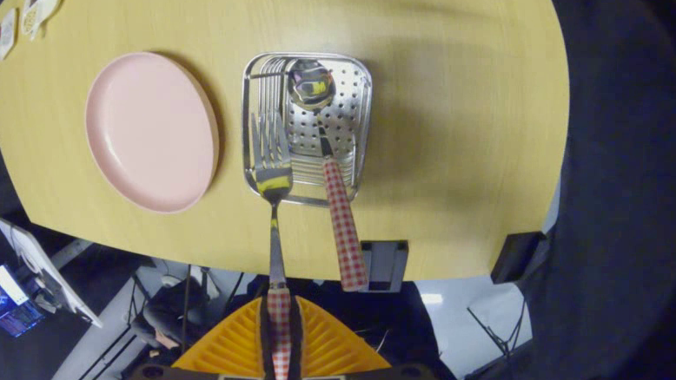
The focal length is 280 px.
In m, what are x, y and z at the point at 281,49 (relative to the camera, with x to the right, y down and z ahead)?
(-0.047, -0.147, 0.220)

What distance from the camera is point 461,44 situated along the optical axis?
206 mm

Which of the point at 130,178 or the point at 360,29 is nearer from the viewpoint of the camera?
the point at 360,29

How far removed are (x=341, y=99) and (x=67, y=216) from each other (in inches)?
22.87

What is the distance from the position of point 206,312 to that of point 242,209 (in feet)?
4.256

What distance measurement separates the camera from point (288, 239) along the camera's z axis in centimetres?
31.9

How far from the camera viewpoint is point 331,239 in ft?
1.033

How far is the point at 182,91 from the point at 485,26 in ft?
1.034

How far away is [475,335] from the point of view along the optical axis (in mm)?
1419

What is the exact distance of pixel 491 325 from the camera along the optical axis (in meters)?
1.364

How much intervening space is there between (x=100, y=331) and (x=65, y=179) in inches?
55.23

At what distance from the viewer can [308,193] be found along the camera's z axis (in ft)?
0.944

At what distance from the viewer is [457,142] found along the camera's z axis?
0.250m

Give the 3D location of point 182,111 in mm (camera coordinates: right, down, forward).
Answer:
(-158, -94, 247)

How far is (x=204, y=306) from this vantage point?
4.057 feet

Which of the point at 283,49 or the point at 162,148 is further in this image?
the point at 162,148

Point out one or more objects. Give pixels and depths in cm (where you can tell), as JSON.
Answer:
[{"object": "fork", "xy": [275, 211]}, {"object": "cutlery holder", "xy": [355, 73], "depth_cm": 22.2}]

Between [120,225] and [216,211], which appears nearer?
[216,211]
